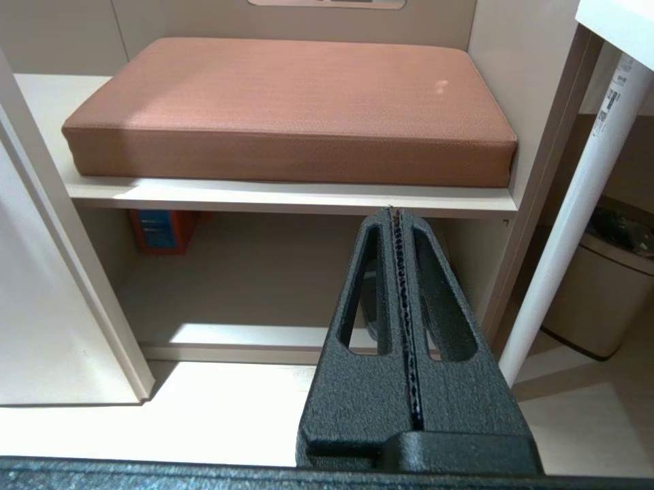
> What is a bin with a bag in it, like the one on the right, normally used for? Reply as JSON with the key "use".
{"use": "holding rubbish"}
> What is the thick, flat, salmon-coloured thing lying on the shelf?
It is a rectangular seat cushion.
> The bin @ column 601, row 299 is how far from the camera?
86.6 centimetres
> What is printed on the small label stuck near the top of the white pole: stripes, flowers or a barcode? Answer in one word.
Barcode
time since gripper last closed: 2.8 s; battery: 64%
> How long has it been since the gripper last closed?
2.8 seconds
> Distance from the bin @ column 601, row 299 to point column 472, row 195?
42.3 centimetres
